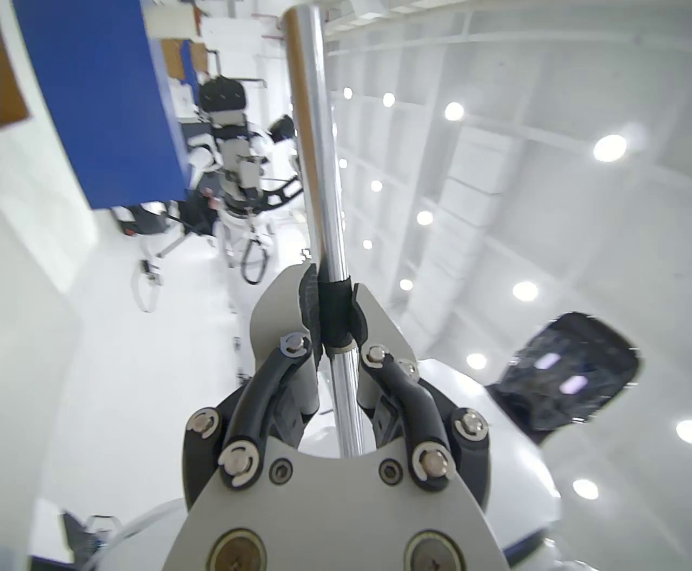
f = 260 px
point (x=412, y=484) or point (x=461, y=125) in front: point (x=412, y=484)
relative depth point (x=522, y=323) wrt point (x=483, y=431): 4.4 m
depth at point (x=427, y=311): 5.9 m
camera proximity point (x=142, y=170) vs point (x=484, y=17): point (x=142, y=170)
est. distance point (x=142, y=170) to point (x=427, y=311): 5.8 m
